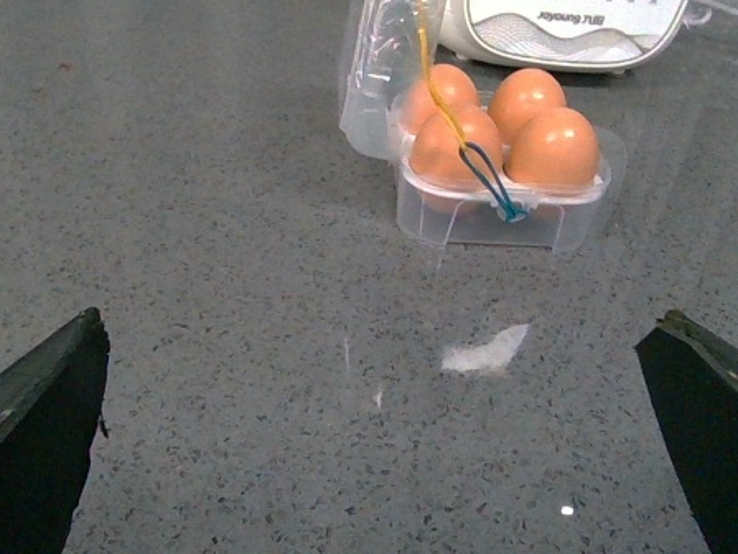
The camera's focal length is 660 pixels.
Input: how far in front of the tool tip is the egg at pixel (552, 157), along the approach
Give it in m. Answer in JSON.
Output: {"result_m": 0.192}
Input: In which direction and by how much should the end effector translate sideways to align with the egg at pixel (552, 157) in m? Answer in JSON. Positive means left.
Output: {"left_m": -0.100}
